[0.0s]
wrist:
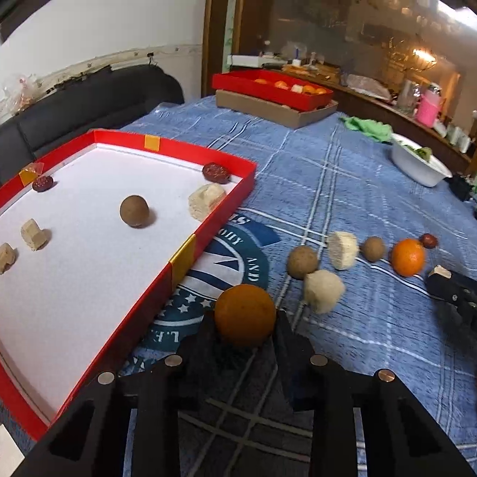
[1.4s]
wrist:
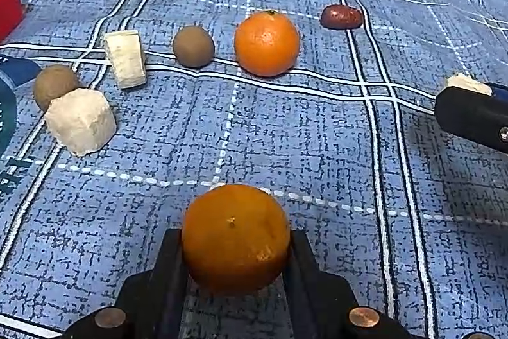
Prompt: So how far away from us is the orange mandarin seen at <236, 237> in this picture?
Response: About 0.103 m from the camera.

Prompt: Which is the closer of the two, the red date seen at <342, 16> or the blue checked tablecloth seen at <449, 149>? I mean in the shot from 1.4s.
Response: The blue checked tablecloth is the nearer one.

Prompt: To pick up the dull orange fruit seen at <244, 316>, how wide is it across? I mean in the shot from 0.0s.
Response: Best guess: 0.031 m.

